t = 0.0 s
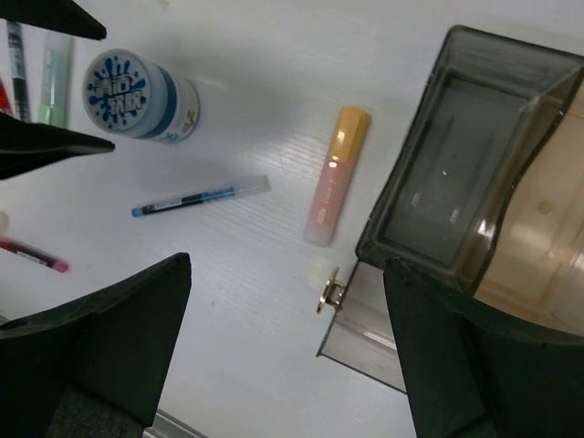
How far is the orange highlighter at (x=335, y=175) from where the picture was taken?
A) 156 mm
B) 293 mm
B
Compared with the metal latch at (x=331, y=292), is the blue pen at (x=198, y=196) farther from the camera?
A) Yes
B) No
A
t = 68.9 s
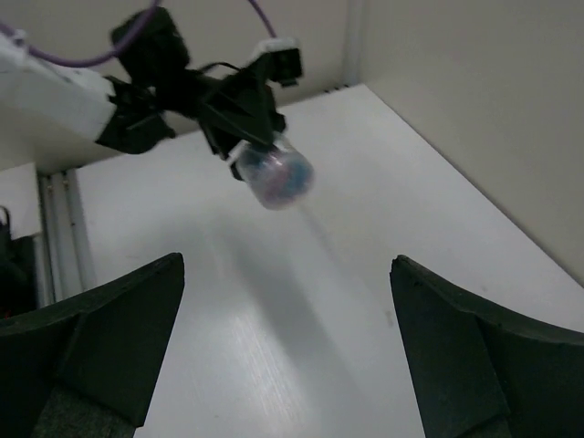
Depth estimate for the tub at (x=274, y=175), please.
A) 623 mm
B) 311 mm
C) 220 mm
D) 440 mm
B
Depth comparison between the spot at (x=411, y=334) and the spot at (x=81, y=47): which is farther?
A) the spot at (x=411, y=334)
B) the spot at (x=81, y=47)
B
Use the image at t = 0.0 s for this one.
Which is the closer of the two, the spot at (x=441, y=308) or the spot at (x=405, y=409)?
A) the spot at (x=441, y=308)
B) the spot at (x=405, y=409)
A
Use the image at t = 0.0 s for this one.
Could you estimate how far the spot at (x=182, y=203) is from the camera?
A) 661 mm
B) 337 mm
B
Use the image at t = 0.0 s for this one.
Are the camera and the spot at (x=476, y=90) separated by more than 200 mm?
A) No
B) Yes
B
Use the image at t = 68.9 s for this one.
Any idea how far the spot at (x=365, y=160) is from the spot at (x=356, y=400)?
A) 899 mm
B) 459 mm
B
